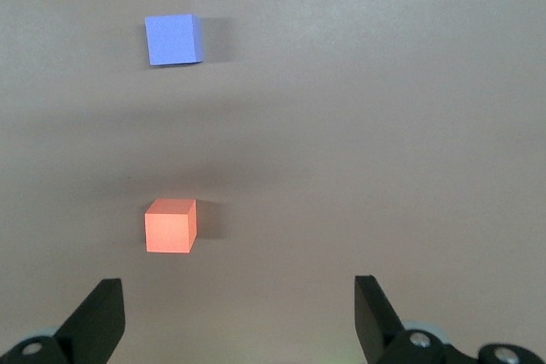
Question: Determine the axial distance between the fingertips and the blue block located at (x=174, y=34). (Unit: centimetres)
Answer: 35.3 cm ahead.

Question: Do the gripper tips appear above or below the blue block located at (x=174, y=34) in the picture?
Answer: The gripper tips appear below the blue block located at (x=174, y=34) in the picture.

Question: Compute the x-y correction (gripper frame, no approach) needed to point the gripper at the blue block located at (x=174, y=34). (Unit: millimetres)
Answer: Shift 101 mm to the left and 154 mm up.

